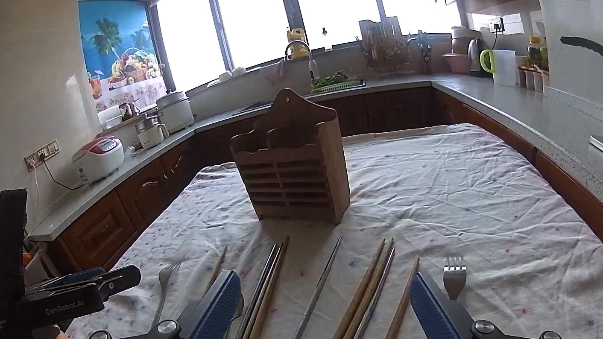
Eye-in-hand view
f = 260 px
Q1. How much is the width of the wooden utensil holder seen at [292, 170]?
A1. around 159mm

Q2. At what distance from the camera does the wooden utensil holder seen at [292, 170] appear?
A2. around 344mm

